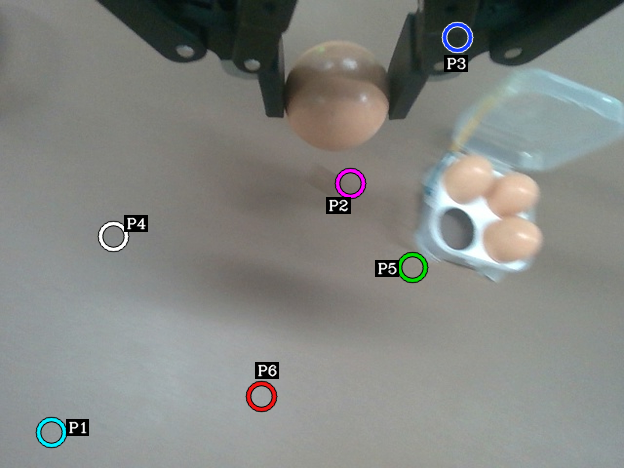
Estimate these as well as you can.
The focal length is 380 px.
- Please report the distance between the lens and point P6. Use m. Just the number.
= 0.29
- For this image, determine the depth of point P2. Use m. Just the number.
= 0.36
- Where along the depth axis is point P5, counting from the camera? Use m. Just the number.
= 0.35
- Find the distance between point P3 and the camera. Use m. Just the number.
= 0.10
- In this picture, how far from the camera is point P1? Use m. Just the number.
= 0.26
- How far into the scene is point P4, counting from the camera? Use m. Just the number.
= 0.30
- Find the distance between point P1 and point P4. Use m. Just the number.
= 0.14
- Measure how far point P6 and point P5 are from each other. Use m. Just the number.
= 0.17
